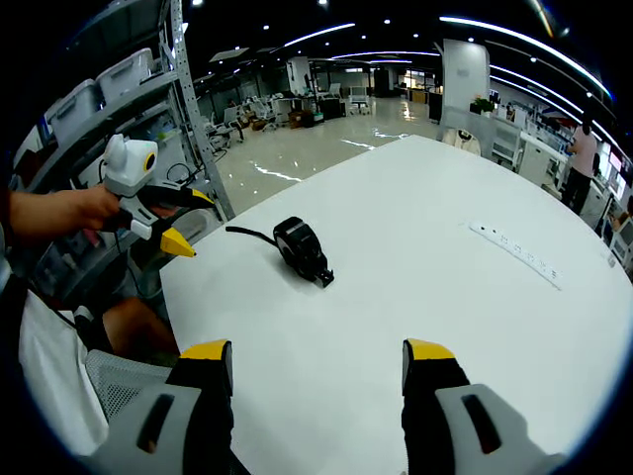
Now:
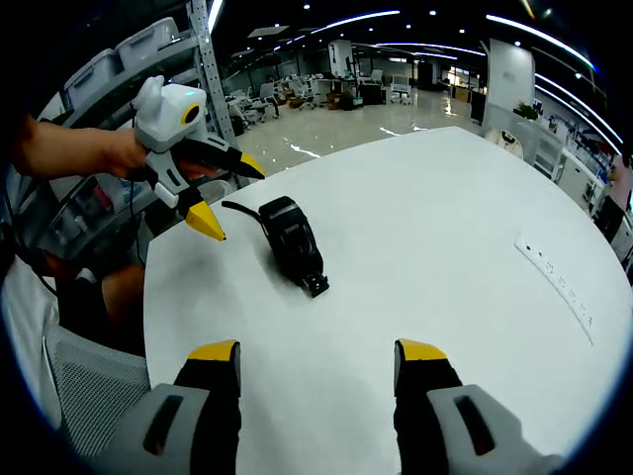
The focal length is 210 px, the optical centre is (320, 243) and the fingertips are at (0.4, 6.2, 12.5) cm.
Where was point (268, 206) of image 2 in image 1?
[281, 225]
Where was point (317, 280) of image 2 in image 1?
[325, 275]
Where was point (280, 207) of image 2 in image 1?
[292, 225]
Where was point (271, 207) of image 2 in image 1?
[284, 225]
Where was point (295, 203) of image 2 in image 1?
[302, 221]
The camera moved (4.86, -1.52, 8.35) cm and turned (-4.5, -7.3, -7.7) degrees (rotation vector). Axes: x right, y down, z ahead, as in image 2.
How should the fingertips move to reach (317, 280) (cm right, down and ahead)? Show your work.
Match in image 1: (325, 275)
Lens distortion: small
With the camera's turn undone = (325, 275) rotated by (4.5, 7.3, 7.7) degrees = (349, 261)
Parallax in x = 349 - 317 = 32 px
Pixels from centre = 349 - 320 = 29 px
Depth = (focal length * move right - pixels from centre * move ahead) / parallax = (210 * 4.86 - 29 * 8.35) / 32 = (1020.6 - 242.15) / 32 = 778.45 / 32 = 24.3 cm
Right of the camera = (x - centre x) * depth / focal length = (317 - 320) * 24.3 / 210 = -0.3 cm
Down from the camera = (y - centre y) * depth / focal length = (280 - 243) * 24.3 / 210 = 4.3 cm
From the fingertips = (right, down, depth) - fingertips = (-0.3, 4.3, 24.3) - (0.4, 6.2, 12.5) = (-0.7, -1.9, 11.8) cm
If I closed now, would that point be between the fingertips? no
